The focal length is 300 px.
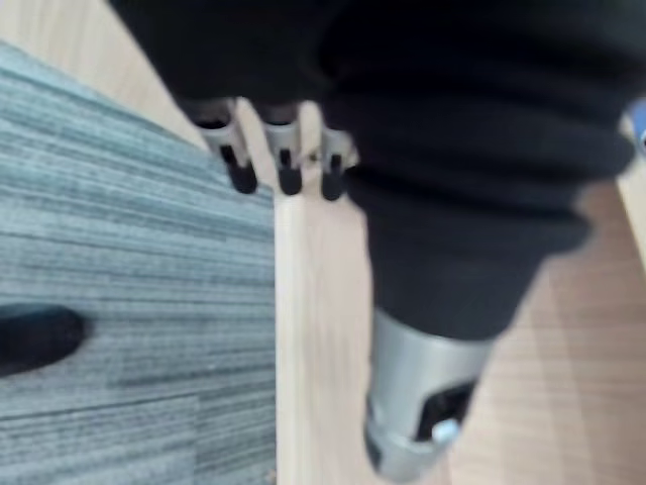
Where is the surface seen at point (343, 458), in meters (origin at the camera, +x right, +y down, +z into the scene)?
(0.019, 0.311, 0.454)

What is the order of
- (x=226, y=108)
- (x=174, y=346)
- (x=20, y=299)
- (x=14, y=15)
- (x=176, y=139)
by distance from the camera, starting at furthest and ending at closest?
1. (x=176, y=139)
2. (x=174, y=346)
3. (x=20, y=299)
4. (x=14, y=15)
5. (x=226, y=108)

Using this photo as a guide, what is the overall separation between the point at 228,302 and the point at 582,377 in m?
0.48

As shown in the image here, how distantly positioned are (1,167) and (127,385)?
0.28m

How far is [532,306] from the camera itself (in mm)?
429

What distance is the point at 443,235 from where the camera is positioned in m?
0.05

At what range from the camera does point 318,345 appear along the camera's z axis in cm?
47.0

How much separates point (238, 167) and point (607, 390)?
0.46 metres

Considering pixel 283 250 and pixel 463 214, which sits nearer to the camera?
pixel 463 214

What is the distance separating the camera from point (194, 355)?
40.9 centimetres

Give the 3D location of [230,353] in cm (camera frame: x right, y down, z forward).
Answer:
(-14.5, 15.0, 44.3)

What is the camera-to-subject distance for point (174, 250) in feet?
1.39

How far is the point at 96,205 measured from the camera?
376 mm

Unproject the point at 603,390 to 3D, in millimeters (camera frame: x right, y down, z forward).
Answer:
(316, 165, 351)

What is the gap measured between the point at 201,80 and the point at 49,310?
1.244ft

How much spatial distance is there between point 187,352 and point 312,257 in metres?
0.22

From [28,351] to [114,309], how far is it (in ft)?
0.28

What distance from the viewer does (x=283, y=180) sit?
0.522 feet

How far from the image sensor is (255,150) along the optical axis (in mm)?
410

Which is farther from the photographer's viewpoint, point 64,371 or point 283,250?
point 283,250

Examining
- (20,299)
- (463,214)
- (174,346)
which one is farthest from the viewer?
(174,346)

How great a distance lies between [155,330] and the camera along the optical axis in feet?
1.27

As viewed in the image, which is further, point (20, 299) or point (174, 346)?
point (174, 346)
